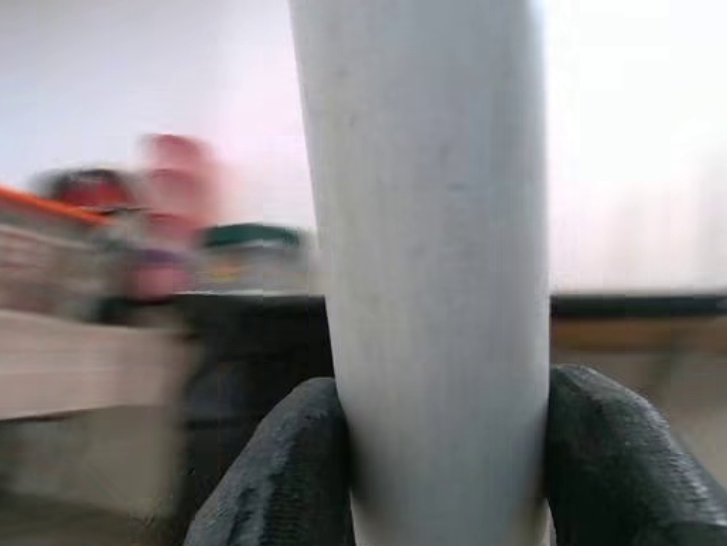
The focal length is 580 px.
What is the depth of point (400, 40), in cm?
6.9
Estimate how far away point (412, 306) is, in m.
0.076
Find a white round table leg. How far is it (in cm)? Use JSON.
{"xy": [434, 283], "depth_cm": 7.5}
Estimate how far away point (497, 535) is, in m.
0.087
